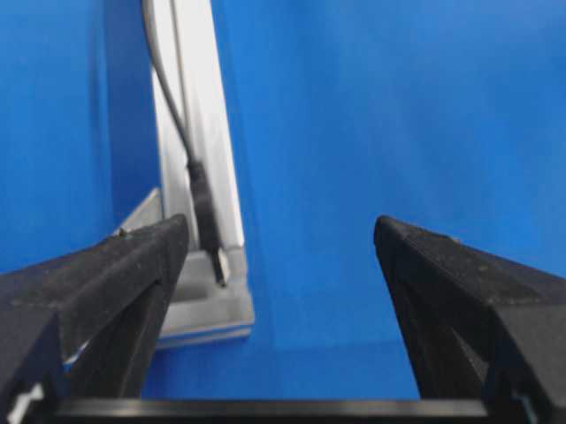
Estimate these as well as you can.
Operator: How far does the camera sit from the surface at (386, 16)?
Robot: The surface at (386, 16) sits about 32.5 cm away.
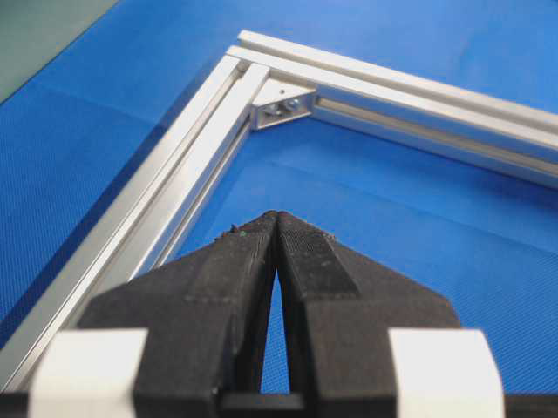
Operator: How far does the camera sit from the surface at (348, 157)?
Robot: The surface at (348, 157) sits about 30.9 cm away.
